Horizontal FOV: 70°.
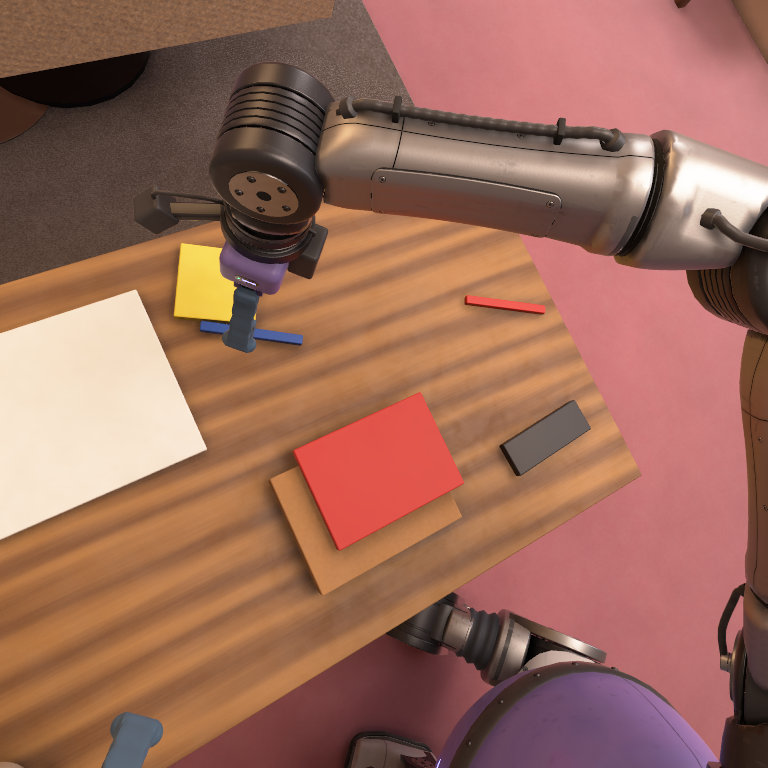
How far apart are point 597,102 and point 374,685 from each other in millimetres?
1881

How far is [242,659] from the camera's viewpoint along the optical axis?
63.6cm

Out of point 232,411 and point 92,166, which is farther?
point 92,166

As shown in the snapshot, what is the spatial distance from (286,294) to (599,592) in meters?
1.22

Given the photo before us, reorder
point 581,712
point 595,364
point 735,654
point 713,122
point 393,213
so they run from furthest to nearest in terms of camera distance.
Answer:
point 713,122, point 595,364, point 581,712, point 735,654, point 393,213

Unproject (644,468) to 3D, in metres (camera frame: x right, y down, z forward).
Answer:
(0.751, 0.244, 1.583)

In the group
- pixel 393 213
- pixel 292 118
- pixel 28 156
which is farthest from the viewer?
pixel 28 156

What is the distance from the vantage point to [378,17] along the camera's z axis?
1668 millimetres

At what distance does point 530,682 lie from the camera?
63.6 cm

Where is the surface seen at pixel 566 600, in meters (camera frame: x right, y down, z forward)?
(0.477, 0.566, 1.435)

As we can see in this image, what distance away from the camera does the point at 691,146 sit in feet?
0.97

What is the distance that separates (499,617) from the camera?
3.270 feet

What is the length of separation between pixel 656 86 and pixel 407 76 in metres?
0.93

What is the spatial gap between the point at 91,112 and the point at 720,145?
2.01 meters

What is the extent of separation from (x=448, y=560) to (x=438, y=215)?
51.7cm

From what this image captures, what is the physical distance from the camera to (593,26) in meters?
1.90

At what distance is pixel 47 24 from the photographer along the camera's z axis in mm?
900

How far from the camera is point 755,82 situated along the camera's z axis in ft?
6.79

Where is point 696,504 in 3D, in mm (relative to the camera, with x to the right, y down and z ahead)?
(913, 352, 1604)

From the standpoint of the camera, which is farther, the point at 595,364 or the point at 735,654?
the point at 595,364

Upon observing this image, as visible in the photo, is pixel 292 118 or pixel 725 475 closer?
pixel 292 118

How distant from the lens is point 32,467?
0.61 metres

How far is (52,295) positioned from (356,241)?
39.4 cm
